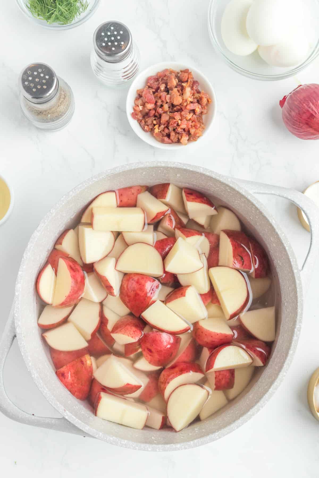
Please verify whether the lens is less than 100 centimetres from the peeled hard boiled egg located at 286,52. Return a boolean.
True

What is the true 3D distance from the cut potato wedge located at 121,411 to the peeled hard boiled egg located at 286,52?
Straight line: 346 millimetres.

